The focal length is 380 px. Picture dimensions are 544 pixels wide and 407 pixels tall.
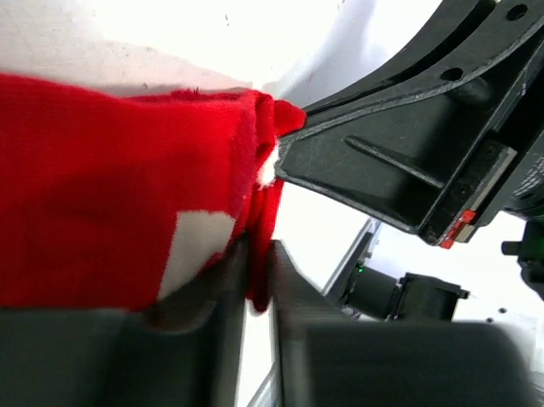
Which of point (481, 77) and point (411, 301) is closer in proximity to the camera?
point (481, 77)

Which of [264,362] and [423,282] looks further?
[423,282]

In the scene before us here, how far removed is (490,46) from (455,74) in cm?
1.5

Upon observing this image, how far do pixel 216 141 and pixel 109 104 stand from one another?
3.1cm

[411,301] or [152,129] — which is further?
[411,301]

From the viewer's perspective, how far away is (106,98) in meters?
0.075

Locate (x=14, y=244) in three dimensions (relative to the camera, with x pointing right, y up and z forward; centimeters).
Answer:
(-4.7, -0.8, 6.9)

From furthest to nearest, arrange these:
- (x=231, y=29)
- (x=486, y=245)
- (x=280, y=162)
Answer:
(x=486, y=245)
(x=280, y=162)
(x=231, y=29)

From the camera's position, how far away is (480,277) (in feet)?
2.417

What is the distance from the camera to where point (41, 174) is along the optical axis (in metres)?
0.069

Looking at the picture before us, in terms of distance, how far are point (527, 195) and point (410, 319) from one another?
0.310 m

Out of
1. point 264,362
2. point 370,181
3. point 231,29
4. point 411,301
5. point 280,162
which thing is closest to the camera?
point 231,29

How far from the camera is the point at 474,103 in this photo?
14.8cm

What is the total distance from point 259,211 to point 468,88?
91mm

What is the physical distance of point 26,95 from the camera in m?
0.062

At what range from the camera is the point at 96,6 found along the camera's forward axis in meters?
0.072

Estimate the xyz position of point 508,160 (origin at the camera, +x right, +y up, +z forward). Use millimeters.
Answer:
(94, 17, 149)

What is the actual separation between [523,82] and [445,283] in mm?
371

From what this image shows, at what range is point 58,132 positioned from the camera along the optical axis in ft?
0.225

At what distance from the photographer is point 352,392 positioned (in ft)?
0.101

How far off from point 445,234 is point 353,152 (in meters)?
0.053

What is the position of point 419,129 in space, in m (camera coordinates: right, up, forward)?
(0.059, 0.030, 0.152)

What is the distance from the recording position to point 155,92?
9.4cm
